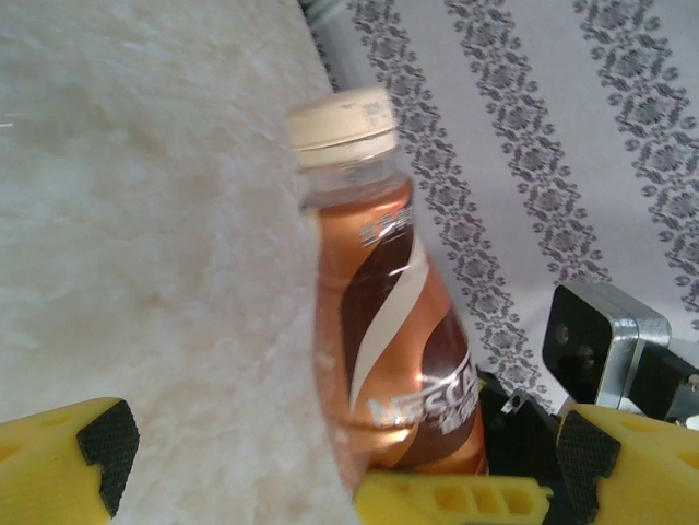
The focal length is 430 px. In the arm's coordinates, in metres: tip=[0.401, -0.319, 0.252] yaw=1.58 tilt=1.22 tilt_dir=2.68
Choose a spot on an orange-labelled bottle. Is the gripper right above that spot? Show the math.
Orange-labelled bottle: pixel (397, 382)
Where the gripper would land: left of the image
Gap right in the image ≈ 0.039 m
Gap up in the image ≈ 0.020 m
Image right, in the arm's axes = (cos(yaw), sin(yaw)) = (cos(1.58), sin(1.58)) = (-0.009, 1.000)
Image up, in the arm's axes = (-sin(yaw), cos(yaw)) = (-1.000, -0.009)
Move = gap right × image right + gap up × image up = 0.039 × (-0.009, 1.000) + 0.020 × (-1.000, -0.009) = (-0.020, 0.039) m
Goal = tip + move = (0.401, -0.319) + (-0.020, 0.039) = (0.381, -0.280) m
Distance to move = √((-0.020)² + 0.039²) = 0.044 m
Lined up (within 0.02 m)? 0.044 ≥ 0.02, so no
